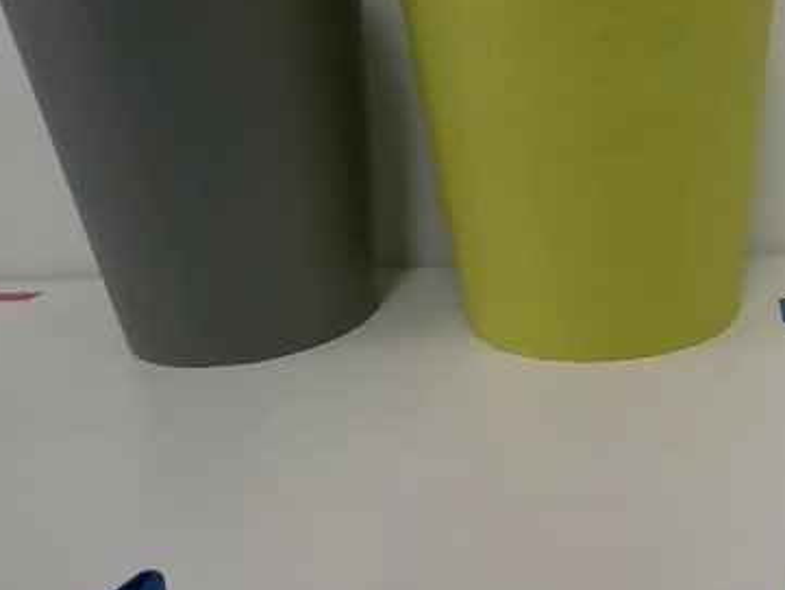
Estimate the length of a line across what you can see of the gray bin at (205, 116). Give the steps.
True span ~ 16.3 cm
Edge pixels: (54, 142), (363, 129)
Span in pixels = sqrt((363 - 54)**2 + (142 - 129)**2) = 309 px
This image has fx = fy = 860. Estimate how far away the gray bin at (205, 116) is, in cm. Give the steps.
Distance from the camera = focal length * true span / span in pixels = 860 * 16.3 / 309 = 45.4 cm
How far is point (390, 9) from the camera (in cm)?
54.1
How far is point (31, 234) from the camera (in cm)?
67.2
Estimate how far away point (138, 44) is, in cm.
39.9
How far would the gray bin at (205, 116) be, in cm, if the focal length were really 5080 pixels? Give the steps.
Distance from the camera = focal length * true span / span in pixels = 5080 * 16.3 / 309 = 268.0 cm
